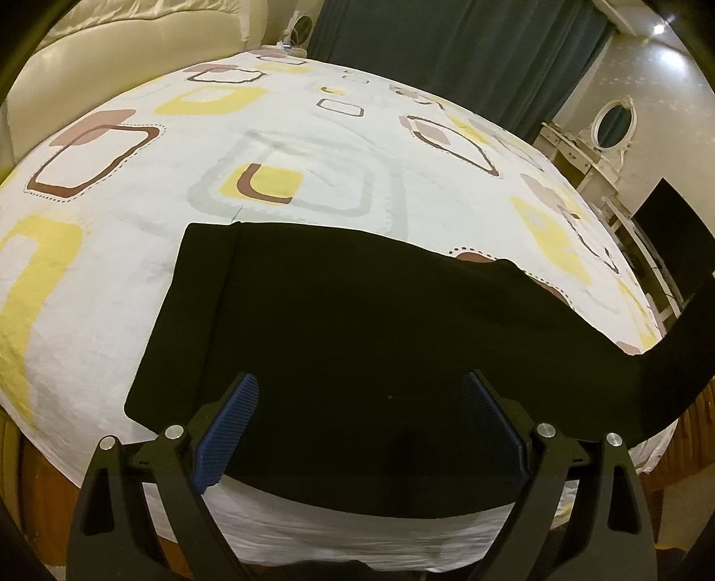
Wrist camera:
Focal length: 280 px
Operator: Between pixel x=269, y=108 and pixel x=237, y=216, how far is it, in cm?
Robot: 34.9 cm
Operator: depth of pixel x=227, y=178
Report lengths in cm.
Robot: 26.0 cm
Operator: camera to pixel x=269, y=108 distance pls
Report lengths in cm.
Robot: 41.4 cm
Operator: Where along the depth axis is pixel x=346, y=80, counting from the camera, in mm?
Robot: 764 mm
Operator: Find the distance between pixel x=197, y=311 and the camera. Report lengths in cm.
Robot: 15.2 cm
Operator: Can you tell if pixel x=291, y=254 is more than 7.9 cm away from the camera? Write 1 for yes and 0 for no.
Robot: 1
